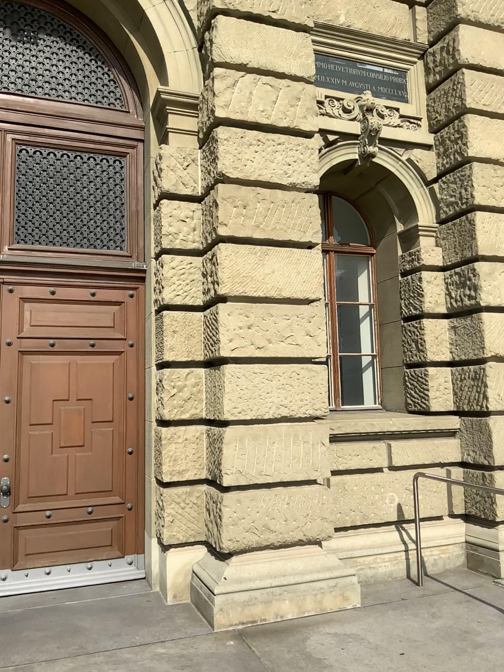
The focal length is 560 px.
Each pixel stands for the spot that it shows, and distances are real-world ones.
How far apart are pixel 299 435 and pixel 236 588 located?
4.11ft

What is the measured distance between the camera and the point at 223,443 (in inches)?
177

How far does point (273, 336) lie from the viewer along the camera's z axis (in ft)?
15.3

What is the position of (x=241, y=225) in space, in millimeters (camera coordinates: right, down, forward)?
(-80, -874, 4750)

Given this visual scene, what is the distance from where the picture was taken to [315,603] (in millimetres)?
4344

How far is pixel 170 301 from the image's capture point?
4914mm

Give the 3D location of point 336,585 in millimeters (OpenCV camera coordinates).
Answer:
(676, 2038, 4441)

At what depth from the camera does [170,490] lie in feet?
15.4

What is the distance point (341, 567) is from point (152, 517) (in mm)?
1621

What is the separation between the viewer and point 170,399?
4.87 m

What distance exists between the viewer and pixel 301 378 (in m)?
4.69

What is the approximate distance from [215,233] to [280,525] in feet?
8.03

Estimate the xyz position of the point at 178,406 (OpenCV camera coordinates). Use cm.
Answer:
(-63, 68, 486)

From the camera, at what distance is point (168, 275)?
16.3ft

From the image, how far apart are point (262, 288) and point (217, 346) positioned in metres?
0.62

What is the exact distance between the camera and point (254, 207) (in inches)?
189
